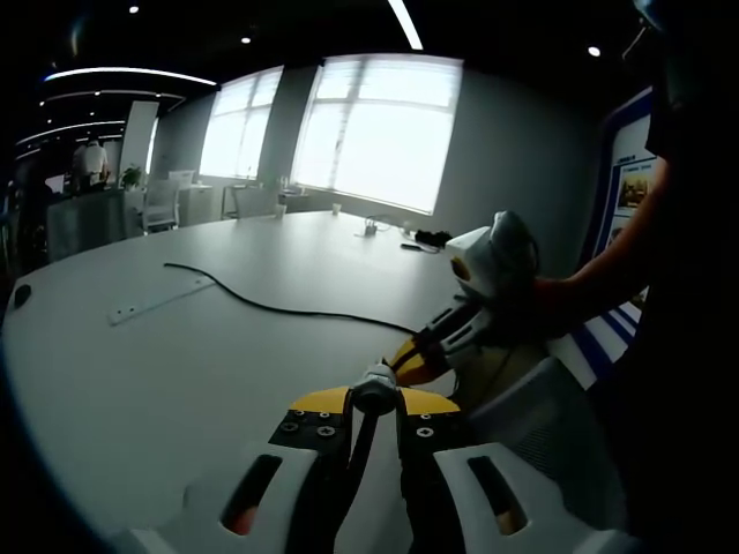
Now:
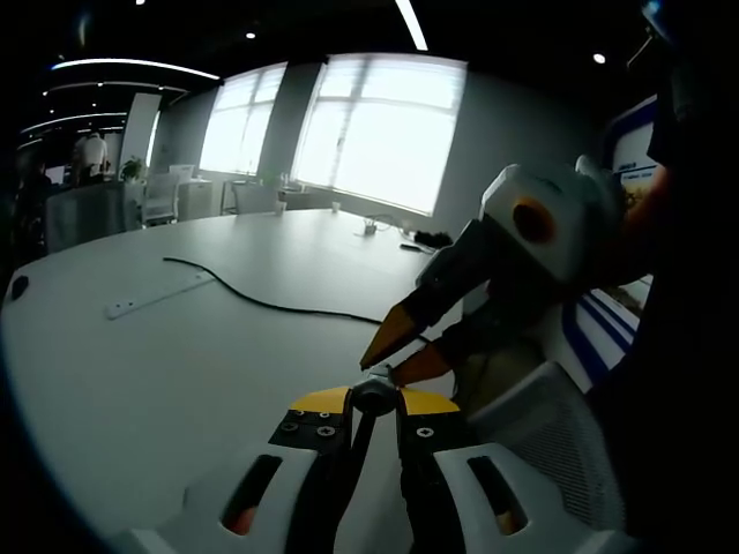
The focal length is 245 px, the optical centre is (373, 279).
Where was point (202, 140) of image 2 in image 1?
[201, 145]
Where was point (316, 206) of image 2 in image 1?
[317, 208]
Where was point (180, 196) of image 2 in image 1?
[181, 202]
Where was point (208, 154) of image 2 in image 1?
[207, 159]
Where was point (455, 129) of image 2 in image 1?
[453, 127]
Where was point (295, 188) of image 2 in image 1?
[294, 191]
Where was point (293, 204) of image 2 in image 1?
[294, 207]
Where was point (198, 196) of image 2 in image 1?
[198, 202]
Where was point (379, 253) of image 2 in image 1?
[380, 253]
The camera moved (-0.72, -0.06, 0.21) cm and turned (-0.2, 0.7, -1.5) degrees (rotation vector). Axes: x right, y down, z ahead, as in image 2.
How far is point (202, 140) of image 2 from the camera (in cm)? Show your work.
Same point in image 1: (201, 145)
Lens distortion: too large to triangulate
Estimated depth ≈ 352.8 cm
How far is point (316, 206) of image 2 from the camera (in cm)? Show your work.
Same point in image 1: (317, 208)
Lens distortion: small
With the camera's turn undone = (317, 208) rotated by (0.2, -0.7, 1.5) degrees = (316, 205)
Disparity in y = 205 − 206 = -1 px, too small to triangulate
Estimated depth ≈ 291.0 cm
